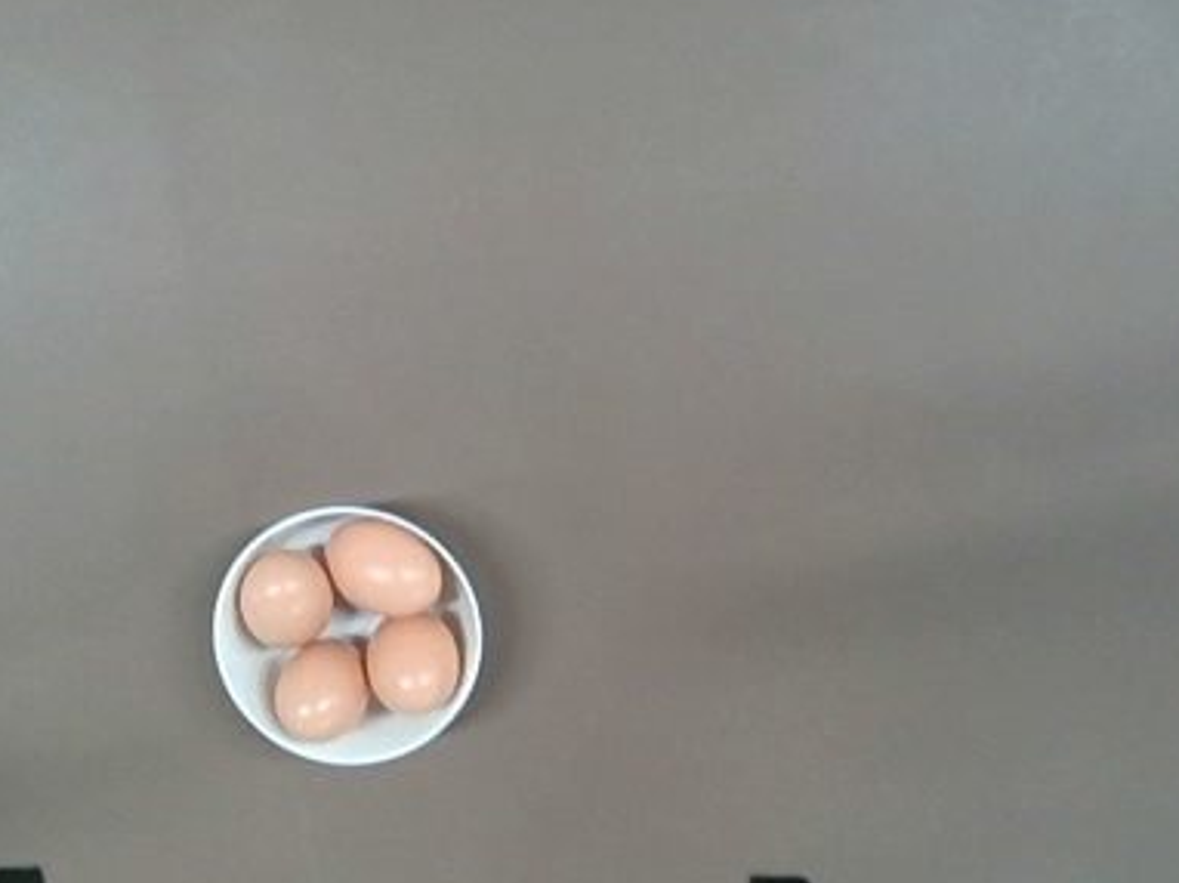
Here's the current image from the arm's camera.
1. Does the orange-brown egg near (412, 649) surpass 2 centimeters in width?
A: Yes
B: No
A
